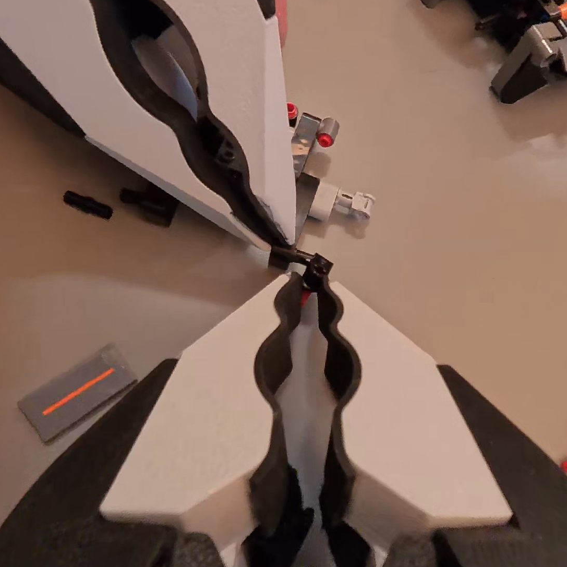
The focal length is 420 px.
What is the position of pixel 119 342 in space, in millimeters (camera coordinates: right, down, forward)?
(-56, 22, 148)

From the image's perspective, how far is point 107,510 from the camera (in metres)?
0.063

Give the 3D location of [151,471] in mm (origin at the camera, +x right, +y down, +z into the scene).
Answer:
(-21, 32, 68)

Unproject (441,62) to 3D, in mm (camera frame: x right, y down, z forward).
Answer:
(80, -107, 215)

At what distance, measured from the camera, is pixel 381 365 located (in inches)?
3.54

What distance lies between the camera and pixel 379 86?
0.204m

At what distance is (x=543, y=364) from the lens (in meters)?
0.164

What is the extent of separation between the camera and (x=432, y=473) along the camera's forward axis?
6.6 cm

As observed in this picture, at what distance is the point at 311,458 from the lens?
14.1cm

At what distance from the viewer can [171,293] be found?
157 mm

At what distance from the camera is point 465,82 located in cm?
21.3

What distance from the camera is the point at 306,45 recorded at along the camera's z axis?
0.207 metres
